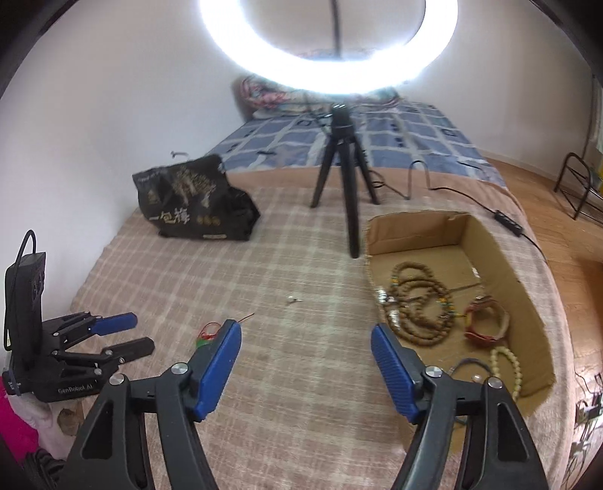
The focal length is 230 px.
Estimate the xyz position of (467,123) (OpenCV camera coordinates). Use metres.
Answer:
(1.093, -0.921, 1.045)

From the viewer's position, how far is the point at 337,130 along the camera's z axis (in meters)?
0.25

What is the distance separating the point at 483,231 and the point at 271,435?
1.128ft

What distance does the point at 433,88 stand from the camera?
96.3cm

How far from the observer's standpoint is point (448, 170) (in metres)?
0.46

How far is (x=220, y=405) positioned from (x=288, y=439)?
0.08 meters

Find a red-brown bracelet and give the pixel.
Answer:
(486,320)

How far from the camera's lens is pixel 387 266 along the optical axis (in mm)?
287

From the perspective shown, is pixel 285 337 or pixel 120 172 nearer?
pixel 285 337

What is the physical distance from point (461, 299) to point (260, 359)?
252mm

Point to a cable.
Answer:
[452, 189]

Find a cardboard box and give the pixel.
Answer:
(526, 302)

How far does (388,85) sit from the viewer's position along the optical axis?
0.19m

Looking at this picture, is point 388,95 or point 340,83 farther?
point 388,95

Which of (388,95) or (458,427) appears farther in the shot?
(388,95)

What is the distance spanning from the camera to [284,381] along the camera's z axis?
0.22m

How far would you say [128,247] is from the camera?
1.378 ft

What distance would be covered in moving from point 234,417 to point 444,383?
0.22 meters

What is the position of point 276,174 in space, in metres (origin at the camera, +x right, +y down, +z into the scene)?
(-0.062, -0.199, 0.499)

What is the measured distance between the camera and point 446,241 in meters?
0.29
